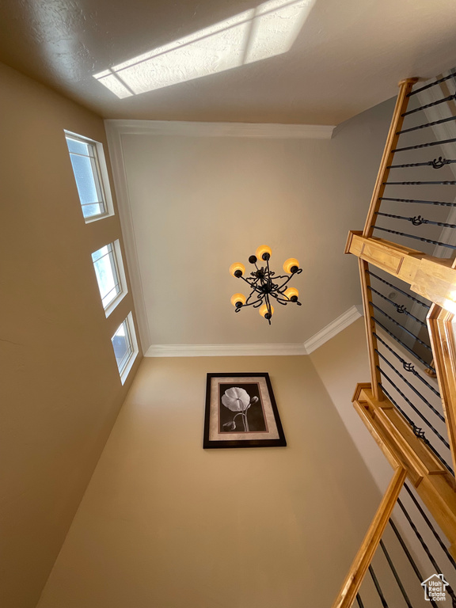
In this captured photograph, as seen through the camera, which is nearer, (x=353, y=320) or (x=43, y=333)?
(x=43, y=333)

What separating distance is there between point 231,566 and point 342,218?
3.93 metres

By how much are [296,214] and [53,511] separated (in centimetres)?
394

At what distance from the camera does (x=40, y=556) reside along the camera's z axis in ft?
6.87

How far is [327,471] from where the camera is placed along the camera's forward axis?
304 cm

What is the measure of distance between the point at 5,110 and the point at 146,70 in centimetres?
92

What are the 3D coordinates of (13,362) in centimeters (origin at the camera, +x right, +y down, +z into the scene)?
(-140, 38, 182)

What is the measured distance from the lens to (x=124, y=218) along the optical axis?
11.8 feet

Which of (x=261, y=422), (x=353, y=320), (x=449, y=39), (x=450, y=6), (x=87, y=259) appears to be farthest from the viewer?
(x=353, y=320)

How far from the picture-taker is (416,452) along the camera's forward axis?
1.75m

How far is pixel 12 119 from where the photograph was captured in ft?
5.90

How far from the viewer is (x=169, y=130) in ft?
10.2

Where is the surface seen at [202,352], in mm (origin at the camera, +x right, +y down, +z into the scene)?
(-439, 831, 4773)

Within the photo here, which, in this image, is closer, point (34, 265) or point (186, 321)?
point (34, 265)

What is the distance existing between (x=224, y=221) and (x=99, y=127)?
1697 millimetres

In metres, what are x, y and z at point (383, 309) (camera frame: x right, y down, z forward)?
(2.54, 0.08, 4.57)

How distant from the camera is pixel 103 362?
3137mm

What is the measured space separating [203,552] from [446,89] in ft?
15.4

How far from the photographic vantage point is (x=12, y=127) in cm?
180

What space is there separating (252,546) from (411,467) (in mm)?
1632

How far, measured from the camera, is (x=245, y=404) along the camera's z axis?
12.6ft

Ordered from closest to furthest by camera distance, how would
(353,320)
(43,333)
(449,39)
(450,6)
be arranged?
(450,6) < (449,39) < (43,333) < (353,320)

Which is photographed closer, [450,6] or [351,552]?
[450,6]
